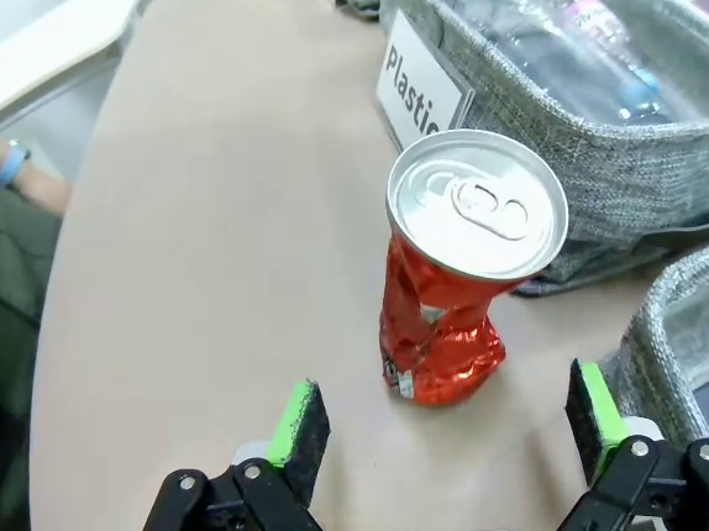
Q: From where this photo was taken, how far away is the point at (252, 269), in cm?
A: 27.2 centimeters.
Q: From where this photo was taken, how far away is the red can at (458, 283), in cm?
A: 11.4 centimeters.
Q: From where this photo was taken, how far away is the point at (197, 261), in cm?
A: 28.4 centimeters.
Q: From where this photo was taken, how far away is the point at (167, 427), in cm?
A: 22.1 centimeters.
